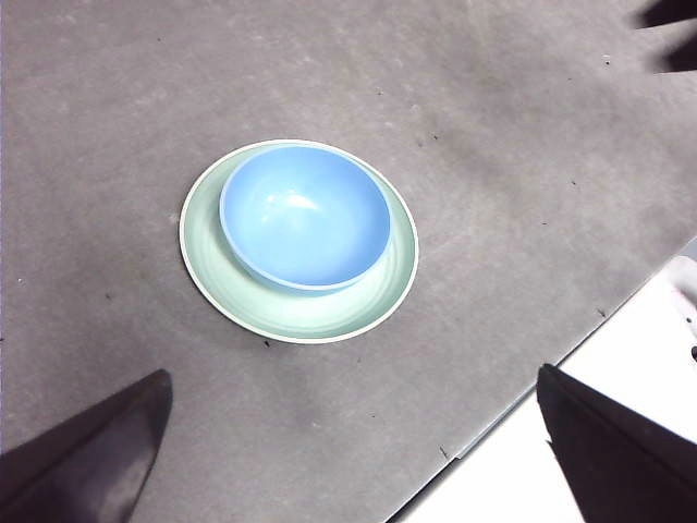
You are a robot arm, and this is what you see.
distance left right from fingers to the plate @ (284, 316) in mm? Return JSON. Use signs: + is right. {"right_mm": -58}
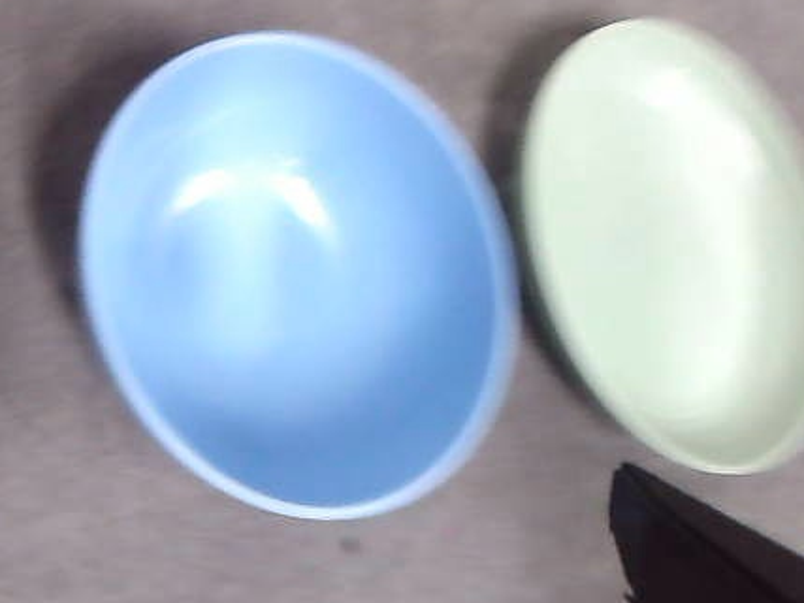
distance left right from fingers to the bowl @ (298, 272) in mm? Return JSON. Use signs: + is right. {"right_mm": -1}
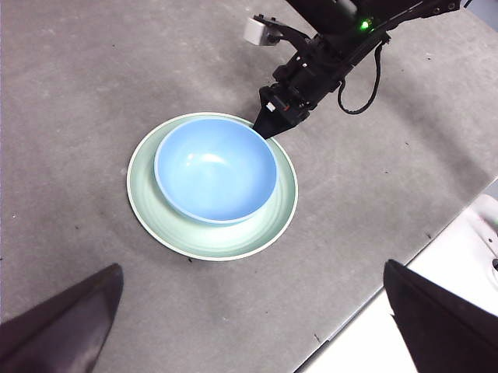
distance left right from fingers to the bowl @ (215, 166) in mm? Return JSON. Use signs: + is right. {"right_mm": -51}
